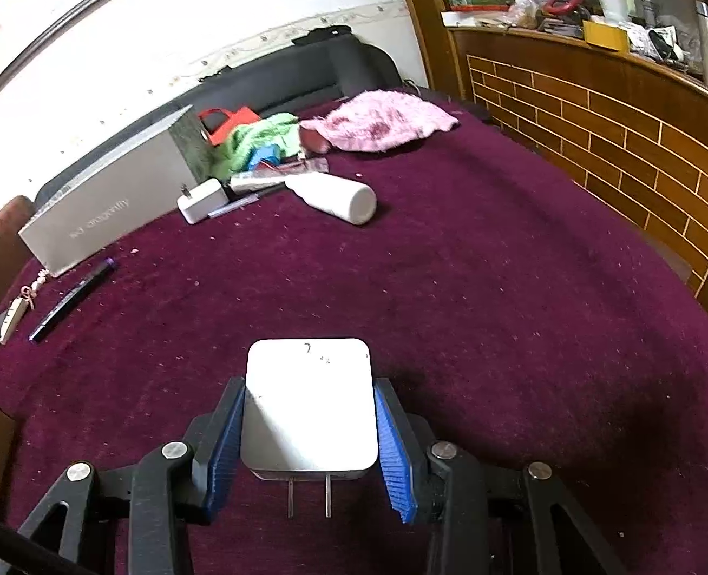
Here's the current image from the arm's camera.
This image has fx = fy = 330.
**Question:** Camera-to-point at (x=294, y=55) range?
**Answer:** 115.3 cm.

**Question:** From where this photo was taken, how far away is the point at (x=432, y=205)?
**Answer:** 24.5 cm.

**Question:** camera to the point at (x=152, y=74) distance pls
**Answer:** 111.6 cm.

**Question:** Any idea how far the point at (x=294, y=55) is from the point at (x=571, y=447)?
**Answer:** 151.5 cm.

